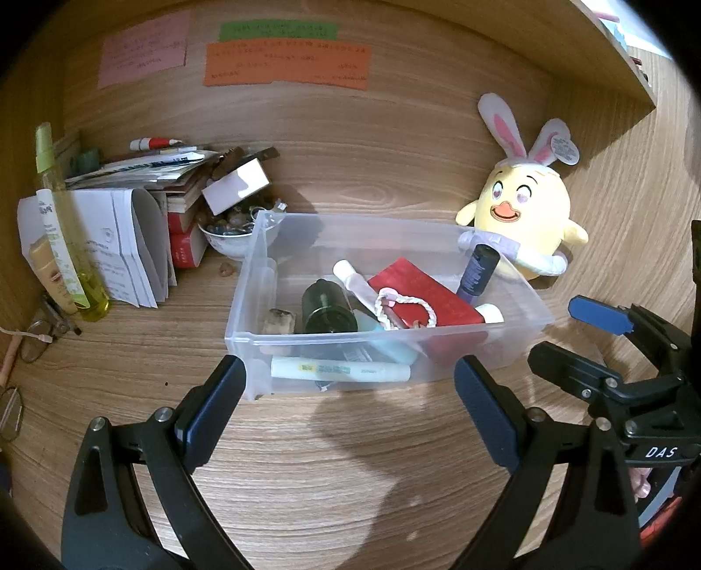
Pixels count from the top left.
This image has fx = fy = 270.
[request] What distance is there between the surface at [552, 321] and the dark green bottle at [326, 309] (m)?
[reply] Best guess: 0.196 m.
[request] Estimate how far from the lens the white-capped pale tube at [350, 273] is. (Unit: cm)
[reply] I'd estimate 28.5 cm.
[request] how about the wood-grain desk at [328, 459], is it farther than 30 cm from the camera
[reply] no
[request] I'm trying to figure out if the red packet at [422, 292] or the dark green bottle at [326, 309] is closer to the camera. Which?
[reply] That's the dark green bottle.
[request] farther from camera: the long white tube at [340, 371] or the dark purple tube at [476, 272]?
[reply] the dark purple tube
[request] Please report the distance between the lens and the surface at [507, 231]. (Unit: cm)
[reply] The surface at [507, 231] sits about 30.5 cm away.
